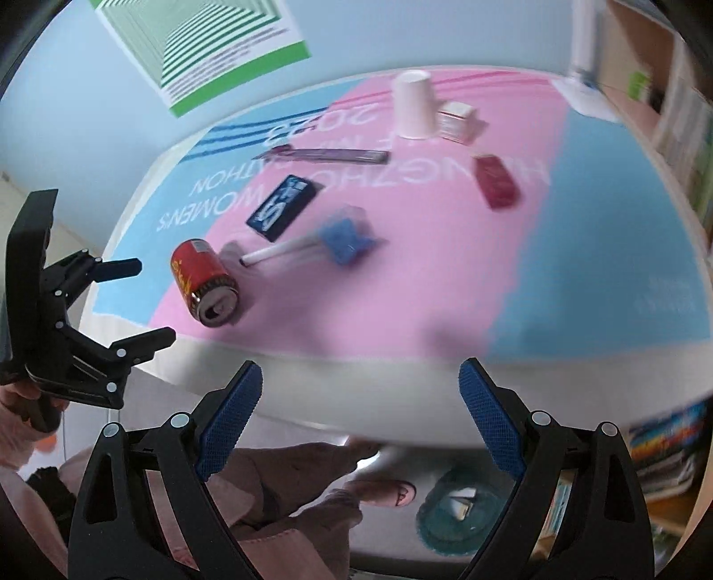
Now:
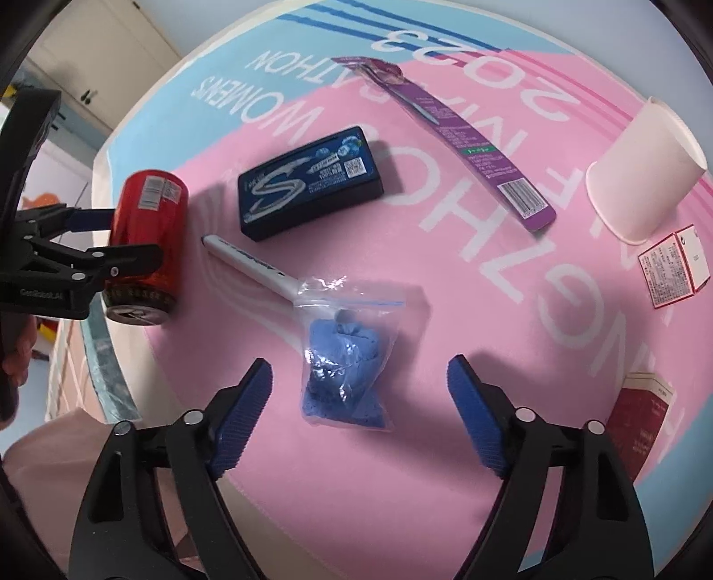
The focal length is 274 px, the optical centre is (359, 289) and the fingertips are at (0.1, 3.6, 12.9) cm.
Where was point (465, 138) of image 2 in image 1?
[335, 154]
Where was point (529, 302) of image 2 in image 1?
[400, 181]
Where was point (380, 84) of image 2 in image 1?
[284, 158]
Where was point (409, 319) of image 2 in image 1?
[358, 216]
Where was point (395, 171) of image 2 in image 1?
[316, 182]
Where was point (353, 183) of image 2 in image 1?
[304, 190]
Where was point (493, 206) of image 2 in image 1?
[362, 167]
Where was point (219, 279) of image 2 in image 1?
[261, 270]
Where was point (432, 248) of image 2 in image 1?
[349, 193]
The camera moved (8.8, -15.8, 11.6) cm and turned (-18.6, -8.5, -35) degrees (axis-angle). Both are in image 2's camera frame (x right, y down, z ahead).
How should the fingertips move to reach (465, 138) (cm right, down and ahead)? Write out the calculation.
In image 1: (335, 154)
Lens distortion: too large to triangulate
Depth ≈ 14.7 cm
Right of the camera ≈ 6.8 cm
Down from the camera ≈ -9.7 cm
Offset = (right, down, depth) − fingertips = (6.8, -9.7, 14.7) − (0.1, 3.6, 12.9) = (6.7, -13.3, 1.8) cm
Is that point where the fingertips would close? no
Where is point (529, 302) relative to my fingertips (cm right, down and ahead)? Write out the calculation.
In image 1: (400, 181)
Lens distortion: too large to triangulate
Depth ≈ 12.7 cm
Right of the camera ≈ 9.2 cm
Down from the camera ≈ 0.7 cm
Offset = (right, down, depth) − fingertips = (9.2, 0.7, 12.7) − (0.1, 3.6, 12.9) = (9.1, -2.9, -0.2) cm
Is that point where the fingertips would close? no
